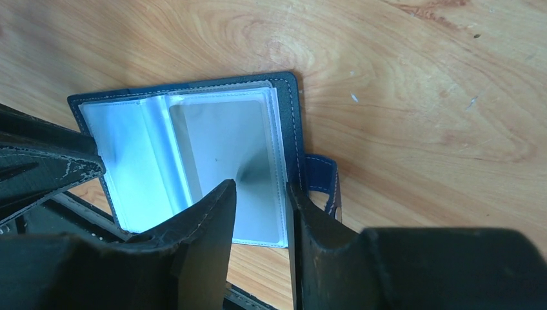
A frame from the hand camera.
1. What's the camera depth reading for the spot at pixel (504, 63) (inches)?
4.0
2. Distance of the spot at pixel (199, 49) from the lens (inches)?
5.5
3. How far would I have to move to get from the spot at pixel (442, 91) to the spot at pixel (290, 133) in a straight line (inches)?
2.6
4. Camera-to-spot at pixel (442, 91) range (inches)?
4.4
